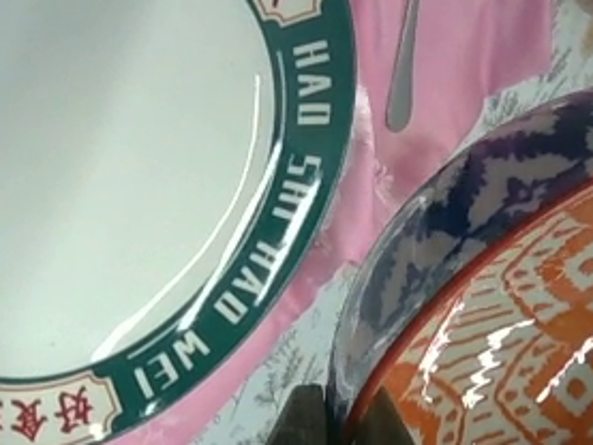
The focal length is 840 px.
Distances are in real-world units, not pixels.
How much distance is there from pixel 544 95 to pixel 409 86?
153 millimetres

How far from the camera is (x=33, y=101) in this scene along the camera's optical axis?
24.3cm

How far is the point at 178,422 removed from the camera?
0.35 meters

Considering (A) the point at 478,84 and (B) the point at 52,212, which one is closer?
(B) the point at 52,212

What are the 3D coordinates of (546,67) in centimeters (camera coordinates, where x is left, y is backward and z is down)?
(-12.5, -41.8, -7.7)

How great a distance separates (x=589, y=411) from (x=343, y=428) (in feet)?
0.30

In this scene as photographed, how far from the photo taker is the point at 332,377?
126mm

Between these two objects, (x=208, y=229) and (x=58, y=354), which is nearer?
(x=58, y=354)

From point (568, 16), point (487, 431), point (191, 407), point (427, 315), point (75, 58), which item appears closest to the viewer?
point (427, 315)

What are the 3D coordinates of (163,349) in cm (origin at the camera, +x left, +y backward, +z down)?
(5.0, -32.0, 4.9)

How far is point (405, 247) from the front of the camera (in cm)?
11.9

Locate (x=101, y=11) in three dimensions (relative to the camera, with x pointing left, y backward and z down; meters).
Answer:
(0.054, -0.246, -0.059)

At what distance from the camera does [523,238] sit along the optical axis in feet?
0.34

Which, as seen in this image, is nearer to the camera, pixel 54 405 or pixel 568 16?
pixel 54 405

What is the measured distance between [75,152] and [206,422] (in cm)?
15.1

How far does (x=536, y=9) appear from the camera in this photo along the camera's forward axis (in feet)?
1.27

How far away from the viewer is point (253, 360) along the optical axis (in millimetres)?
368

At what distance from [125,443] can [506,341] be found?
0.674 feet

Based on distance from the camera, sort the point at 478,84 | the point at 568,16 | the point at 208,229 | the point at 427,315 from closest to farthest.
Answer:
the point at 427,315 → the point at 208,229 → the point at 478,84 → the point at 568,16

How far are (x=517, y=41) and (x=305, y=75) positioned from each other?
14.3 centimetres

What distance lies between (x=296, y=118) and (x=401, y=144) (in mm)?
87

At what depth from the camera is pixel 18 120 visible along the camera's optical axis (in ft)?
0.79

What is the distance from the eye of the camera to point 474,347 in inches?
6.76
